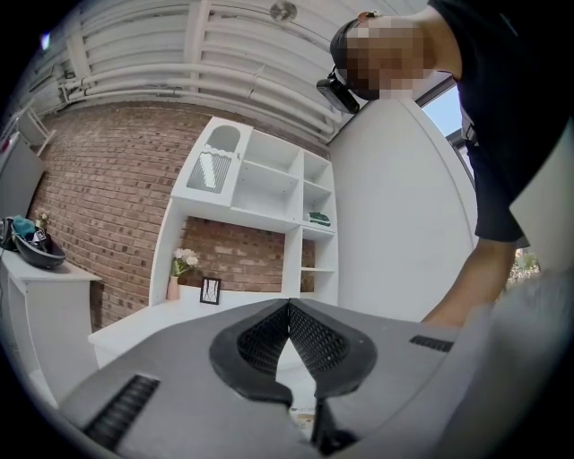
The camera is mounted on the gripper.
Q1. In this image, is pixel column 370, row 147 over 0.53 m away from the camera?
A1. yes

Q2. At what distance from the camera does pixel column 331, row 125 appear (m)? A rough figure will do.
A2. about 1.35 m

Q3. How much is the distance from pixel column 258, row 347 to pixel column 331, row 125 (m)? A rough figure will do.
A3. about 1.92 m

